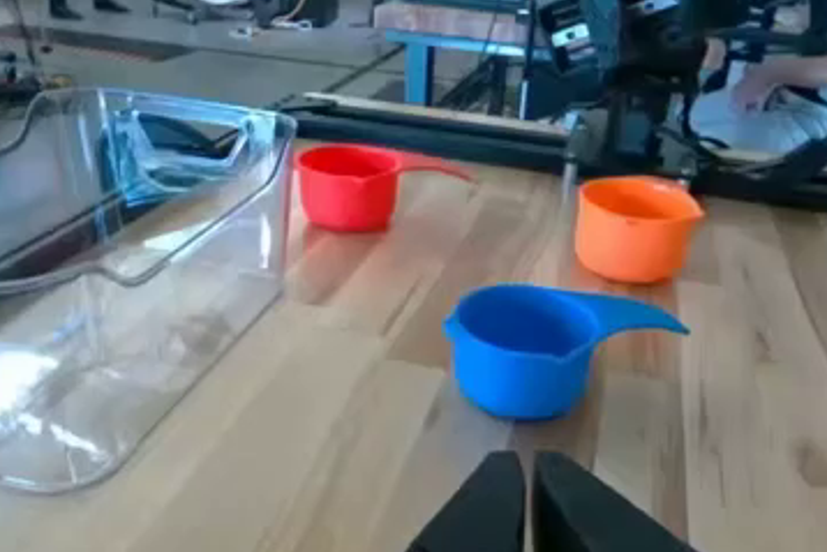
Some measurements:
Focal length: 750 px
The orange cup at (x=615, y=250) is approximately 7.6 cm in width.
In the real scene, the blue cup at (x=523, y=329) and the orange cup at (x=615, y=250) are separated by 12.8 cm, point to point.
The distance between the camera and the orange cup at (x=615, y=250) comes out to 51.3 cm.
Checking the blue cup at (x=523, y=329) against the basket, the farther from the camera turns out to be the blue cup.
